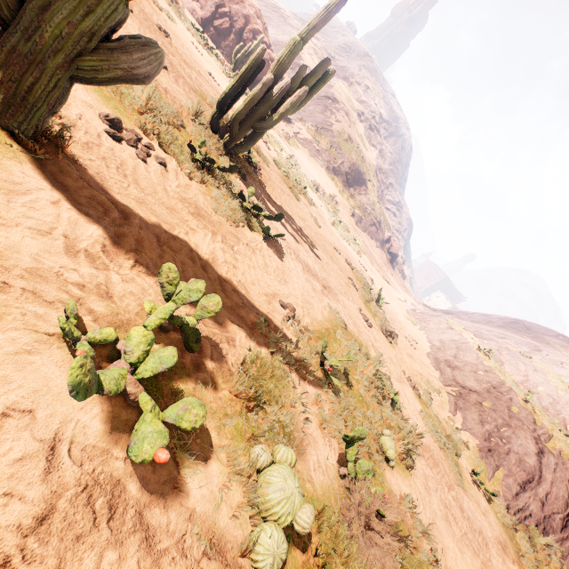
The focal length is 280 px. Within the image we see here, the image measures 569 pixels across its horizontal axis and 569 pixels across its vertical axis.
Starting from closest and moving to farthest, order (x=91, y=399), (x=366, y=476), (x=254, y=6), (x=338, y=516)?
1. (x=91, y=399)
2. (x=338, y=516)
3. (x=366, y=476)
4. (x=254, y=6)

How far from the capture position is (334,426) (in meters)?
3.52

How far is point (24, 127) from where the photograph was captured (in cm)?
211

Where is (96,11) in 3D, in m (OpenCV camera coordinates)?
(-1.18, -1.72, 1.79)

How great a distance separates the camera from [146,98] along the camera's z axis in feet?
13.9

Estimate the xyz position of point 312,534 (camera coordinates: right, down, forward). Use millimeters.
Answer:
(211, 1887, 2145)

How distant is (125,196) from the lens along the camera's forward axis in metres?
2.81

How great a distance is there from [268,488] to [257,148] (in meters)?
11.0

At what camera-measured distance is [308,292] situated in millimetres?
5824

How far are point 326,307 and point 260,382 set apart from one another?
374 centimetres

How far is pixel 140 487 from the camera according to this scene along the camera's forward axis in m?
1.40

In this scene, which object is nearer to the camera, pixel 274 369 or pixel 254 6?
pixel 274 369

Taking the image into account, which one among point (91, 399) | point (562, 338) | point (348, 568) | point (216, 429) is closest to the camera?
point (91, 399)

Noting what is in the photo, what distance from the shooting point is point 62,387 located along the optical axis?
1390 millimetres

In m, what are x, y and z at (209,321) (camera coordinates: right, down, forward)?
(-0.71, 0.35, 2.68)

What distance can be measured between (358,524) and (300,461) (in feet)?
2.76

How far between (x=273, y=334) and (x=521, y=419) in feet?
40.1

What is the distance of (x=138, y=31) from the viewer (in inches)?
265

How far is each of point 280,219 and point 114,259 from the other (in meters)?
3.65

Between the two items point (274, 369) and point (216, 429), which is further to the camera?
point (274, 369)

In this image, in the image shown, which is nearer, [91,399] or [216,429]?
[91,399]

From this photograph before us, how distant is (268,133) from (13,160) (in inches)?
659

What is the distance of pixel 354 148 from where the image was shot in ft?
127
